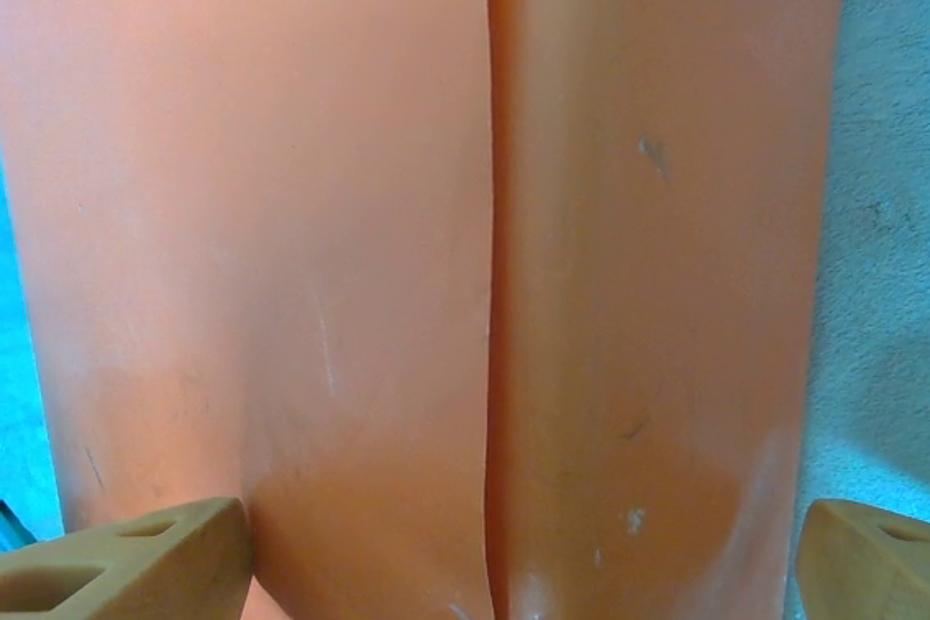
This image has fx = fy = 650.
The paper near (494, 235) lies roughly 1.9 in from the fingertips.
